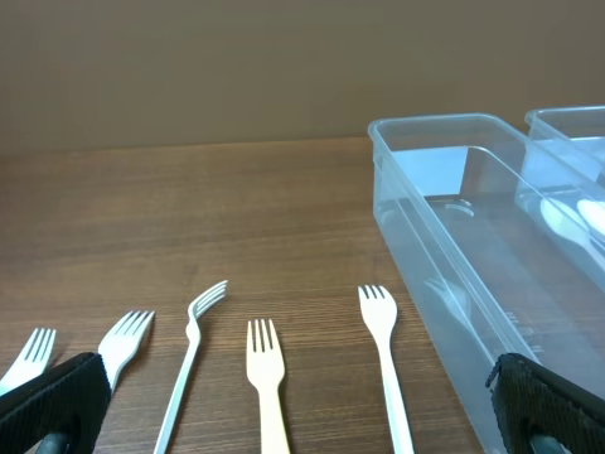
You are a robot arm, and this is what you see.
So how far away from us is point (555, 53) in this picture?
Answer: 56.8 cm.
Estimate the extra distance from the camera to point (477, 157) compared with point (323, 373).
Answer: 13.7 cm.
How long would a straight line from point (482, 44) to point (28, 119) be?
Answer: 64.7 cm.
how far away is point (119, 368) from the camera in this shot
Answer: 28.3 cm.
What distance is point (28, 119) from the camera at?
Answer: 58.3 cm.
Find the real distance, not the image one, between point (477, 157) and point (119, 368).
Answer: 37.9 cm.
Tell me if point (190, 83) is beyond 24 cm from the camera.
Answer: Yes.
